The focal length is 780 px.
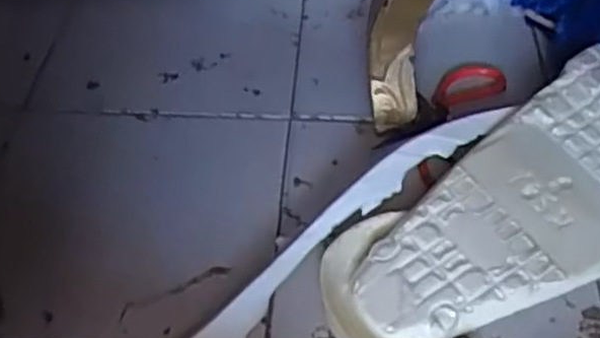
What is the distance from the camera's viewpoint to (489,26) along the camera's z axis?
3.283 feet

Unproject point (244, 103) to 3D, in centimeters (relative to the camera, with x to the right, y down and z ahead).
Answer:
(-6.2, -7.4, 88.1)

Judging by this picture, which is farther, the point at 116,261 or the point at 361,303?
the point at 116,261

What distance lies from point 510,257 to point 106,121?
1.504 ft

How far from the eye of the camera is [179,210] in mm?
786

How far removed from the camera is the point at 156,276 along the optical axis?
2.340 feet

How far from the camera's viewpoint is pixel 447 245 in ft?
2.239

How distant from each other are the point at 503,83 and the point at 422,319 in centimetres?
35.2

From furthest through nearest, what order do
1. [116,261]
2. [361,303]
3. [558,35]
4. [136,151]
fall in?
1. [558,35]
2. [136,151]
3. [116,261]
4. [361,303]

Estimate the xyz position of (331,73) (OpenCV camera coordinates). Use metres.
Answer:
(0.038, -0.111, 0.910)

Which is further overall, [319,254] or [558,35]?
[558,35]

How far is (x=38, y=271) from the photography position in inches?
28.69

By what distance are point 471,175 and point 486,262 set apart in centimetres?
9.6

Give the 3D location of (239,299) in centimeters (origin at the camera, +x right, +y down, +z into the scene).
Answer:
(-5.2, 11.3, 67.6)

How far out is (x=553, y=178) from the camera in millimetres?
739

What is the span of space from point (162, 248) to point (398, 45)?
0.301 m

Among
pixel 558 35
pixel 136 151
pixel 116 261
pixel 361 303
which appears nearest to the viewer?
pixel 361 303

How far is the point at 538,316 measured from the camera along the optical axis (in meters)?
0.667

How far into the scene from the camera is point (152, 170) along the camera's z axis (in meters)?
0.831

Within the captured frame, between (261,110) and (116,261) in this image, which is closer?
(116,261)

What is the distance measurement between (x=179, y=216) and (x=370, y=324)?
23.5 centimetres

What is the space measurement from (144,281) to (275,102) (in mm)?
265

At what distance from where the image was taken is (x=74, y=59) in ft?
3.067
